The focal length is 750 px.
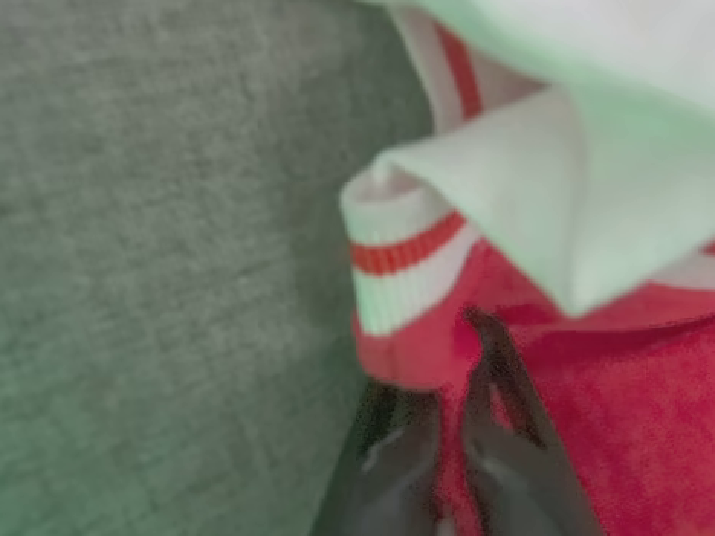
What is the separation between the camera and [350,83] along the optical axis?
0.093m

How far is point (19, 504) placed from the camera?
85 millimetres

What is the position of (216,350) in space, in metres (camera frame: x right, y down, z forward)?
(-0.016, 0.009, 0.090)

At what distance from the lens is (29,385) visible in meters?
0.084

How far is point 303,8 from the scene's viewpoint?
91mm

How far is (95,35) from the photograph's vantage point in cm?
8.3

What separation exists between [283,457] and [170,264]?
0.027 meters

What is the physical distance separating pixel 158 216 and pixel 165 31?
0.021 metres

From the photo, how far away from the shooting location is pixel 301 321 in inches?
3.68

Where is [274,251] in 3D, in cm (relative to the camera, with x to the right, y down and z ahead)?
(-1.0, -0.2, 9.2)

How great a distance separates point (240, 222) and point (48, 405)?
0.092 feet

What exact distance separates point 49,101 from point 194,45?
17 millimetres

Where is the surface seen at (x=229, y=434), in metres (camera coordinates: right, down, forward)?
(-0.015, 0.019, 0.092)

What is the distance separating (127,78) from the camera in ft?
0.278

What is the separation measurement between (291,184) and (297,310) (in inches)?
0.61

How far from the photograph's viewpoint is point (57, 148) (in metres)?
0.083

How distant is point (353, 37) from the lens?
3.66 inches
